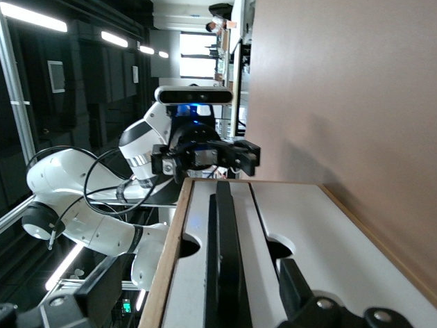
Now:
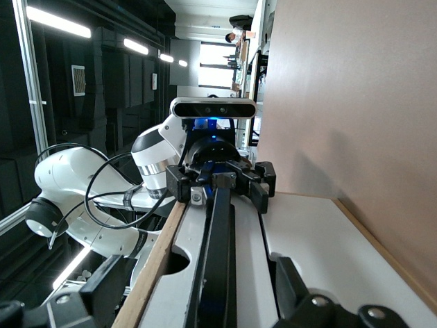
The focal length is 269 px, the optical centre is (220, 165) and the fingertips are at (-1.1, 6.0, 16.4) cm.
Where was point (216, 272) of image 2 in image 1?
[229, 249]
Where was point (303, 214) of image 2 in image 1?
[293, 200]
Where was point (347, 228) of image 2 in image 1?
[333, 211]
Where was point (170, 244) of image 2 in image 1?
[181, 233]
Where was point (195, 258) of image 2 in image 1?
[205, 243]
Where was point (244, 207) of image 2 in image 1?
[240, 197]
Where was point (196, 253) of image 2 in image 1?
[205, 239]
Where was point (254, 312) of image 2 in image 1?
[260, 283]
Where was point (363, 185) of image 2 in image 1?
[346, 170]
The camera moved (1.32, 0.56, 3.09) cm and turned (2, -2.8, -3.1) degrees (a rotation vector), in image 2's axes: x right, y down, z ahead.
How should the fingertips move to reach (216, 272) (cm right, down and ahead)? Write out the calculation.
Same point in image 1: (229, 249)
Lens distortion: small
With the camera's turn undone = (229, 249) rotated by (-2, 2.8, 3.1) degrees = (237, 260)
Shift in x = 237 - 216 = 21 px
Pixels from centre = 237 - 220 = 17 px
Depth = (focal length * move right - pixels from centre * move ahead) / shift = (269 * 1.32 - 17 * 3.09) / 21 = (355.08 - 52.53) / 21 = 302.55 / 21 = 14.4 cm
Right of the camera = (x - centre x) * depth / focal length = (216 - 220) * 14.4 / 269 = -0.2 cm
Down from the camera = (y - centre y) * depth / focal length = (272 - 165) * 14.4 / 269 = 5.7 cm
Offset = (right, down, depth) - fingertips = (-0.2, 5.7, 14.4) - (-1.1, 6.0, 16.4) = (0.9, -0.3, -2.0) cm
Would the fingertips close on that exact spot? yes
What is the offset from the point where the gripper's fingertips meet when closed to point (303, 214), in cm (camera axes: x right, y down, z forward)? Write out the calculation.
Same point in image 1: (293, 200)
Lens distortion: small
With the camera's turn undone = (293, 200) rotated by (-2, 2.8, 3.1) degrees = (305, 215)
Shift in x = 305 - 303 = 2 px, too small to triangulate
Depth ≈ 29.3 cm
Right of the camera = (x - centre x) * depth / focal length = (303 - 220) * 29.3 / 269 = 9.0 cm
Down from the camera = (y - centre y) * depth / focal length = (214 - 165) * 29.3 / 269 = 5.3 cm
Offset = (right, down, depth) - fingertips = (9.0, 5.3, 29.3) - (-1.1, 6.0, 16.4) = (10.1, -0.7, 12.9) cm
Would the fingertips close on that exact spot? no
